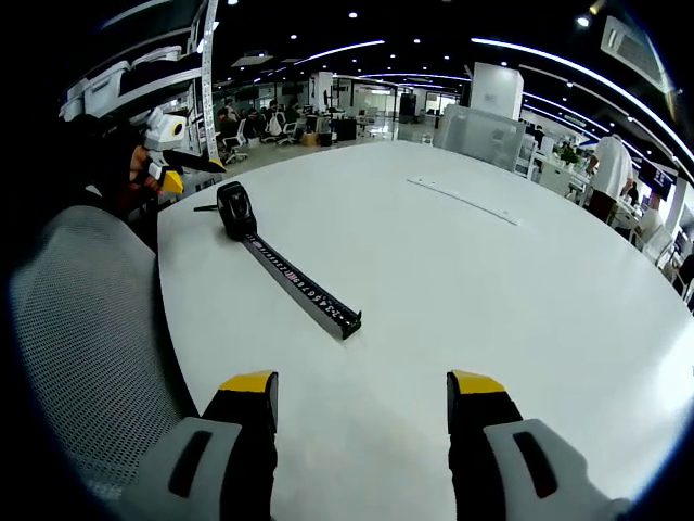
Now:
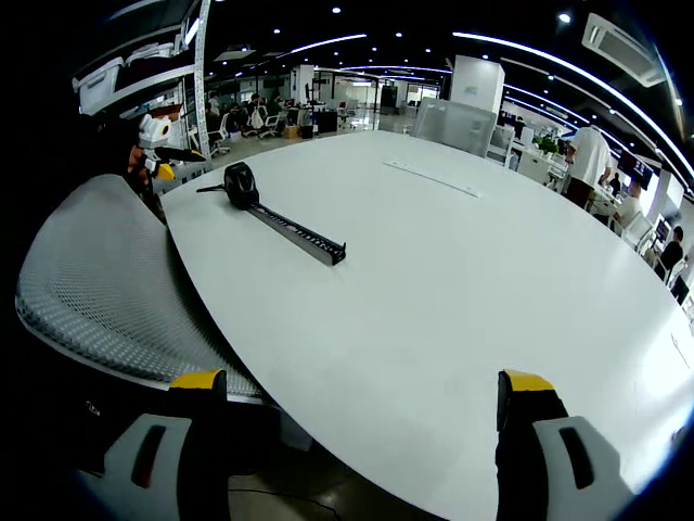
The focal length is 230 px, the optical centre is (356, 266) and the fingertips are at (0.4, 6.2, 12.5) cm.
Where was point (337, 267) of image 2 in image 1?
[349, 341]
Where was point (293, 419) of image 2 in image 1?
out of view
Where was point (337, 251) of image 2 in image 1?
[350, 320]
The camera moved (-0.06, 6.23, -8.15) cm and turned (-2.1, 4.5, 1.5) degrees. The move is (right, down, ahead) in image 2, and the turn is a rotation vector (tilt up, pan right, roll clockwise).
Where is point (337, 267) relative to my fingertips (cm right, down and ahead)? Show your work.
Same point in image 1: (349, 341)
Lens distortion: small
With the camera's turn undone = (349, 341) rotated by (2.1, -4.5, -1.5) degrees = (333, 333)
Shift in y = 333 − 267 = 66 px
Pixels from centre = 333 − 266 = 67 px
Depth = (focal length × move down − pixels from centre × move ahead) ÷ shift = (230 × 6.23 − 67 × (-8.15)) ÷ 66 = (1432.9 − (-546.05)) ÷ 66 = 1978.95 ÷ 66 = 30.0 cm
Right of the camera = (x − centre x) × depth ÷ focal length = (337 − 356) × 30.0 ÷ 230 = -2.5 cm
Down from the camera = (y − centre y) × depth ÷ focal length = (267 − 266) × 30.0 ÷ 230 = 0.1 cm
From the fingertips = (right, down, depth) − fingertips = (-2.5, 0.1, 30.0) − (0.4, 6.2, 12.5) = (-2.9, -6.1, 17.5) cm
Between the fingers? no
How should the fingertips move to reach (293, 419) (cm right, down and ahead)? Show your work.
Same point in image 1: out of view, so can't triangulate
Depth ≈ 15.9 cm
Right of the camera ≈ -5.4 cm
Down from the camera ≈ 13.0 cm
From the fingertips = (right, down, depth) − fingertips = (-5.4, 13.0, 15.9) − (0.4, 6.2, 12.5) = (-5.8, 6.8, 3.4) cm
Between the fingers? no
